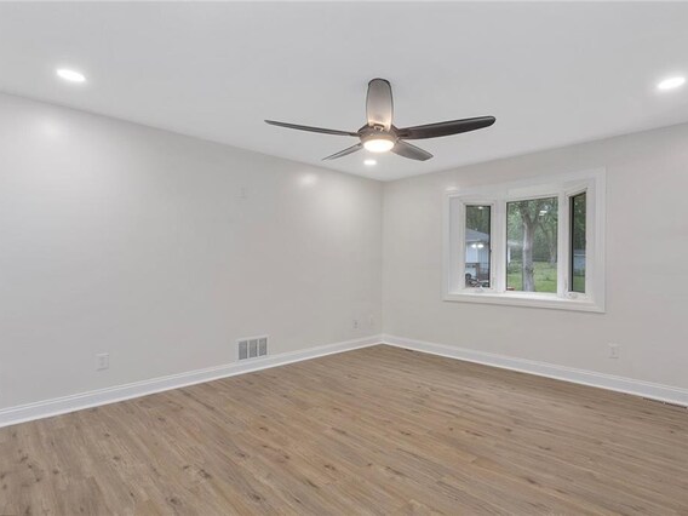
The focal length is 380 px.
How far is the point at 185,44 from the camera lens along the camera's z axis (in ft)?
7.46

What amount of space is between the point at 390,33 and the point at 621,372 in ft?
12.1

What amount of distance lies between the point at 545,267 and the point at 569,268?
335 mm

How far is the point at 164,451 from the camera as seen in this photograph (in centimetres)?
255

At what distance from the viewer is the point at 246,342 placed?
4356 millimetres

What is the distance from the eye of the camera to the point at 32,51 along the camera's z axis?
2.42 m

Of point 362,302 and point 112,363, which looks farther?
point 362,302

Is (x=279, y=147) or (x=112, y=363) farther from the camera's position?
(x=279, y=147)

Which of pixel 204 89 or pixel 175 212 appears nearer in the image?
pixel 204 89

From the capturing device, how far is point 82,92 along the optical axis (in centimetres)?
299

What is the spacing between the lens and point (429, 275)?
5263mm

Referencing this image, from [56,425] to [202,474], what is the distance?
151 centimetres

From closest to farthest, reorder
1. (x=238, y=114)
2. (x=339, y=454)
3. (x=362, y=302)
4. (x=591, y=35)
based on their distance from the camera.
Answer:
(x=591, y=35) → (x=339, y=454) → (x=238, y=114) → (x=362, y=302)

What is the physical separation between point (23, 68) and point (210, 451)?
283cm

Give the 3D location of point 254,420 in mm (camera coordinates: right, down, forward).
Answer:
(-692, 1274, 3015)

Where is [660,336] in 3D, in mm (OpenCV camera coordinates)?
(2918, 719, 3378)

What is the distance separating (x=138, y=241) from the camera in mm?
3642

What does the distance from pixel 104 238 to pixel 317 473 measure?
2710 millimetres

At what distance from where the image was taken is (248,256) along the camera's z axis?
14.4 feet

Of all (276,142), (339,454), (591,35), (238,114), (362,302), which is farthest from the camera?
(362,302)

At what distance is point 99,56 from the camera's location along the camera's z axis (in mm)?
2437

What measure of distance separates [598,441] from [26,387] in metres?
4.30

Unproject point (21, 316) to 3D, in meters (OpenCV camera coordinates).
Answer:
(-2.51, 0.46, 3.08)
